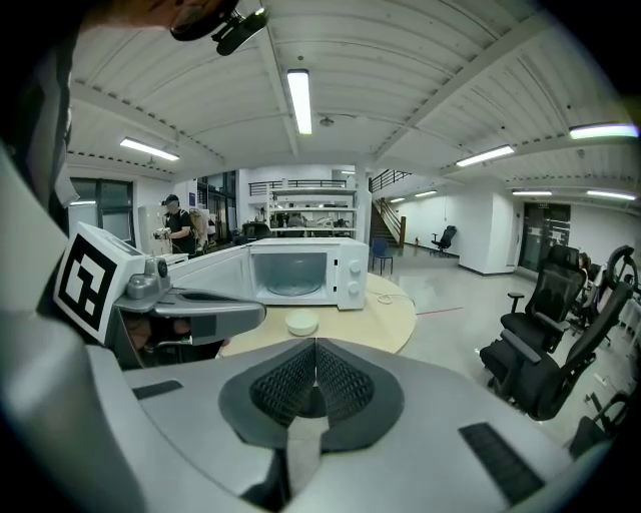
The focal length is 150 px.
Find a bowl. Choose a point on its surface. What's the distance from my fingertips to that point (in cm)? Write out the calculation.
Where the fingertips would meet: pixel (309, 335), depth ≈ 10.7 cm
Bowl: pixel (302, 322), depth ≈ 43.9 cm
Ahead = object depth - fingertip depth = 43.9 - 10.7 = 33.2 cm
Right of the fingertips ≈ -4.0 cm
Down from the fingertips ≈ 12.0 cm
Total distance = √(ahead² + right² + down²) = √(33.2² + (-4.0)² + 12.0²) = 35.5 cm
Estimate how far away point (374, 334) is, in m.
0.439
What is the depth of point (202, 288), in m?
0.312
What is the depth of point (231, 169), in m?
3.217
